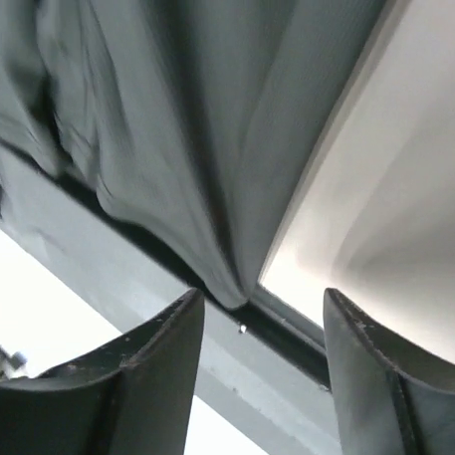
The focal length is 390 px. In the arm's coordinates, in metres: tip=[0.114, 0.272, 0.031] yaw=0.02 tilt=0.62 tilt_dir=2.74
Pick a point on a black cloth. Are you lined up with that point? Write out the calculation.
Black cloth: pixel (187, 109)
Spot straight below the gripper: (294, 262)
Offset right in the image: about -0.043 m
Offset up in the image: about 0.059 m
Image right, in the arm's axes = (cos(yaw), sin(yaw)) = (cos(0.02), sin(0.02)) = (1.000, 0.020)
Image up, in the arm's axes = (-sin(yaw), cos(yaw)) = (-0.020, 1.000)
Move = offset right * image right + offset up * image up = -0.043 * (1.000, 0.020) + 0.059 * (-0.020, 1.000) = (-0.044, 0.058) m
Goal = tip + move = (0.114, 0.272) + (-0.044, 0.058) = (0.070, 0.330) m
Distance to move = sqrt((-0.044)^2 + 0.058^2) = 0.073 m
Lined up (within 0.02 m)? 0.073 >= 0.02, so no
